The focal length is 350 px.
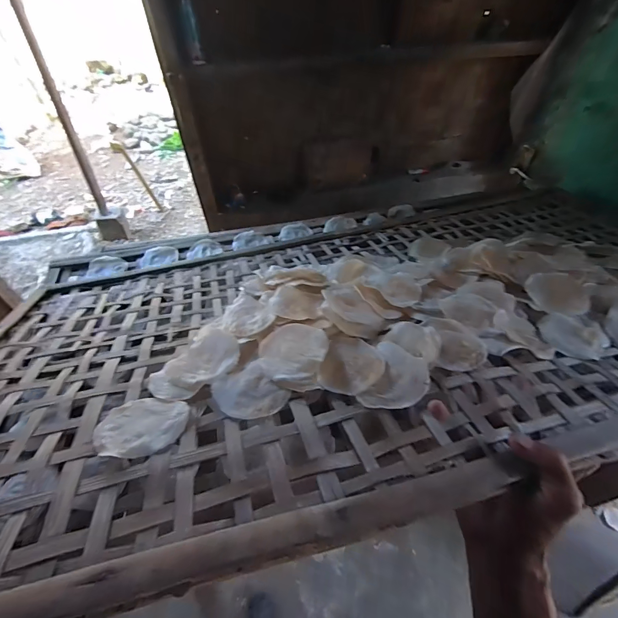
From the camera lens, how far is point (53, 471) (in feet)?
0.895

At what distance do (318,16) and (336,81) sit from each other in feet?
0.525

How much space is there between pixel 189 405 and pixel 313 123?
3.376 feet

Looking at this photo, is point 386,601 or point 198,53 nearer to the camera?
point 198,53

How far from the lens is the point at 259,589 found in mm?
1079

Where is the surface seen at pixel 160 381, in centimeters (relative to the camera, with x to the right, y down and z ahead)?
(-15.5, 7.5, 36.2)

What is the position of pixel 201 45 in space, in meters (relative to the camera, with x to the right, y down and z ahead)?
(-0.261, -0.638, 0.836)

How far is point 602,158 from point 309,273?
0.761 m

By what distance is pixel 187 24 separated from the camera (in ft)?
2.602

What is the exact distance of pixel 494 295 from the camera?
463mm

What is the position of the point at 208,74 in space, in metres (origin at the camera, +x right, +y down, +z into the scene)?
(-0.258, -0.600, 0.885)

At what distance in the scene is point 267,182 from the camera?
45.86 inches

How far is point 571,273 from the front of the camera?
501mm

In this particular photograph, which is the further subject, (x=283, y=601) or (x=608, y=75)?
(x=283, y=601)

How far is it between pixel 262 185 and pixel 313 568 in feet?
4.224

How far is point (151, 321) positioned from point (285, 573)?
3.458 ft

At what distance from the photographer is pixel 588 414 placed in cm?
33.5

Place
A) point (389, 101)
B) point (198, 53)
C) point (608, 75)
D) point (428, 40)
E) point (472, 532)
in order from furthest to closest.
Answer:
point (389, 101) → point (428, 40) → point (198, 53) → point (608, 75) → point (472, 532)

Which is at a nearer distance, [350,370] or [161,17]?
[350,370]

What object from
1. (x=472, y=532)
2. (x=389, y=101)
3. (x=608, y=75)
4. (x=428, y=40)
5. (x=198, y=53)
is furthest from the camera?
(x=389, y=101)

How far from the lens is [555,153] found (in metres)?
0.872

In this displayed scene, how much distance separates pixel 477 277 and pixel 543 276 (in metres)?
0.086

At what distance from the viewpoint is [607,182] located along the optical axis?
79.5cm
